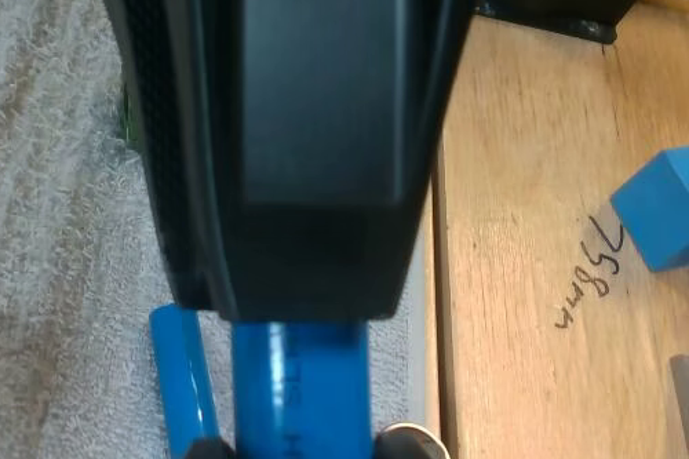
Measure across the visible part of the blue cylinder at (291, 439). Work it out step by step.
True span ~ 1.5 cm
Endpoints: (237, 442), (370, 437)
Span in the image = sqrt((370 - 237)**2 + (442 - 437)**2) = 133 px
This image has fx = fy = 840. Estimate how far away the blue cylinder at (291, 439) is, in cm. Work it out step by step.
Distance = focal length * true span / span in the image = 840 * 1.5 / 133 = 9.5 cm
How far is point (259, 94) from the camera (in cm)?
7.6
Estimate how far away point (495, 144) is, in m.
0.400
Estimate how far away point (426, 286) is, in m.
0.355
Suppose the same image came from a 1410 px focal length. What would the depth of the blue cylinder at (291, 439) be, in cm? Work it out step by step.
Distance = focal length * true span / span in the image = 1410 * 1.5 / 133 = 15.9 cm
